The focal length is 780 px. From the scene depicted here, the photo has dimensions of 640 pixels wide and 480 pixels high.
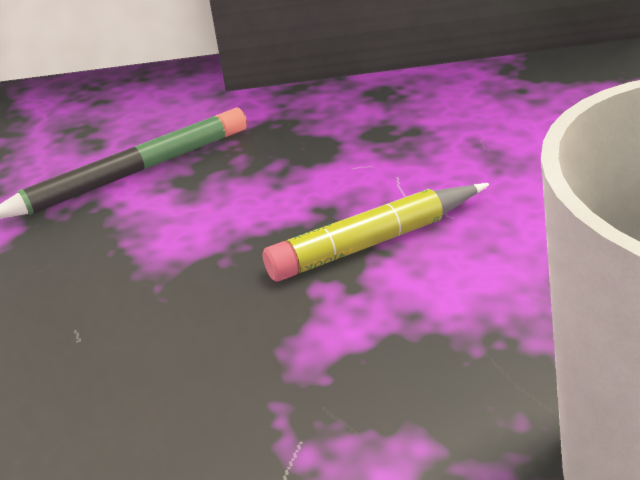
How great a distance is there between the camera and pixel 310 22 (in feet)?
1.231

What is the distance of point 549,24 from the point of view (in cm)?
38.7

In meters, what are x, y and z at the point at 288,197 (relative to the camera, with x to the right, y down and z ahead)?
(-0.012, -0.017, 0.305)

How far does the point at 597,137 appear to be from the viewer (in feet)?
0.529

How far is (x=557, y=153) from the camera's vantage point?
143mm

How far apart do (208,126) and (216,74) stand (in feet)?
0.259

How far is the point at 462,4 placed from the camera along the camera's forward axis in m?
0.377

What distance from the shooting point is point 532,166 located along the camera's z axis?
306 mm

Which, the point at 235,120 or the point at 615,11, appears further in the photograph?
the point at 615,11

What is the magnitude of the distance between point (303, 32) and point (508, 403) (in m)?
0.229

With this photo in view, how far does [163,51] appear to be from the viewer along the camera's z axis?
0.397m

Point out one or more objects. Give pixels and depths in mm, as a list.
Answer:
- pen (122,164): 323 mm

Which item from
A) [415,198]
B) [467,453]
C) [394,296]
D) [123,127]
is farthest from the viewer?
[123,127]

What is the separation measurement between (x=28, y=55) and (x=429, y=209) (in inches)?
9.25

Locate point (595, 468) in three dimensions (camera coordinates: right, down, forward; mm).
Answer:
(57, 47, 161)

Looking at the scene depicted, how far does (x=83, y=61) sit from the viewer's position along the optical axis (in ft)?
1.300

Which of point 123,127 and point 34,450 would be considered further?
point 123,127

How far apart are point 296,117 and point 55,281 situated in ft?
0.456
